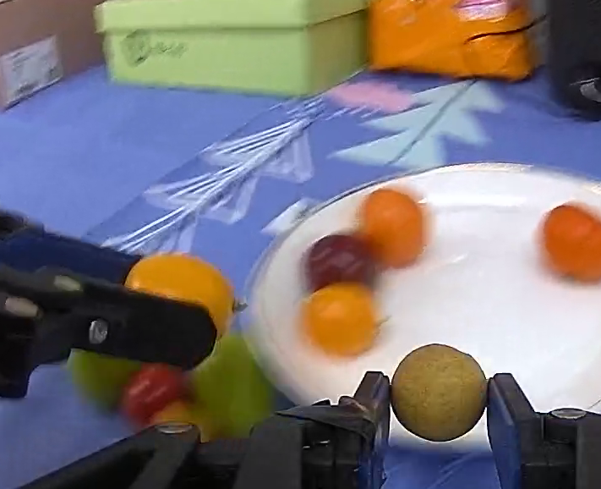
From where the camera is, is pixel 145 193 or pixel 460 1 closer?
pixel 145 193

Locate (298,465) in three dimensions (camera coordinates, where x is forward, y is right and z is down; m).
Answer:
(0.082, -0.001, 0.030)

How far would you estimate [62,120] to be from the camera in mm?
587

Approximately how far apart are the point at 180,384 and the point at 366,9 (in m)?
0.414

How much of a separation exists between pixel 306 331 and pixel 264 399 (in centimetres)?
4.3

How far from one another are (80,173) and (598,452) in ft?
1.503

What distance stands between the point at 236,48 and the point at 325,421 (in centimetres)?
48.6

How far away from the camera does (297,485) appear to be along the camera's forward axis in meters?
0.076

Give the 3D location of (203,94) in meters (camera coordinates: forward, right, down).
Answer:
(0.576, -0.094, -0.138)

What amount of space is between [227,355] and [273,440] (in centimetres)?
15.8

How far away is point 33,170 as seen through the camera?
1.630 feet

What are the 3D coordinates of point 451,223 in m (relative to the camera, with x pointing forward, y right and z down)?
(0.336, 0.082, -0.011)

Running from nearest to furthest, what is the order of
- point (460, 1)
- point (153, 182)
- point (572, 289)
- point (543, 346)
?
point (543, 346) → point (572, 289) → point (153, 182) → point (460, 1)

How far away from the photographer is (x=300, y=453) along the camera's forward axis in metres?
0.087

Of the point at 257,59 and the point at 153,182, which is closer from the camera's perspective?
the point at 153,182

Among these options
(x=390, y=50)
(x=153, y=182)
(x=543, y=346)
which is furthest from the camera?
(x=390, y=50)

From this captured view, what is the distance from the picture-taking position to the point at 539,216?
1.056 ft

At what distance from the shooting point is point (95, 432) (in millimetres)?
257

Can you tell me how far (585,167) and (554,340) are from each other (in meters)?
0.159

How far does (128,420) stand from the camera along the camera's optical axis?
25.7 centimetres

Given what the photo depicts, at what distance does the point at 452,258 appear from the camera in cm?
31.4

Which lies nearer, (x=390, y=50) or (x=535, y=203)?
(x=535, y=203)

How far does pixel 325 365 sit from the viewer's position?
265mm
